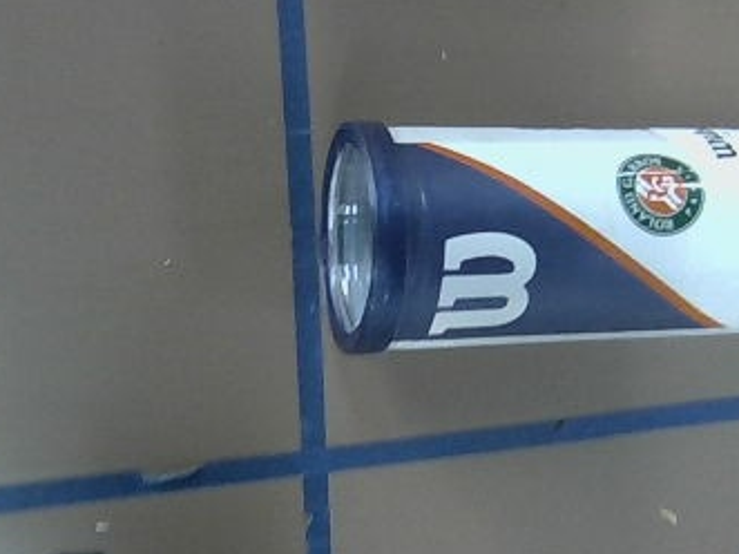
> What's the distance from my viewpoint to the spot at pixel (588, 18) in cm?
About 41.1 cm.
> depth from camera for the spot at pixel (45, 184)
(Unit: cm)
About 36.6 cm.
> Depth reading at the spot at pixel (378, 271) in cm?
About 32.5 cm.
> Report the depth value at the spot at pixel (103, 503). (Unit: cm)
About 37.9 cm.
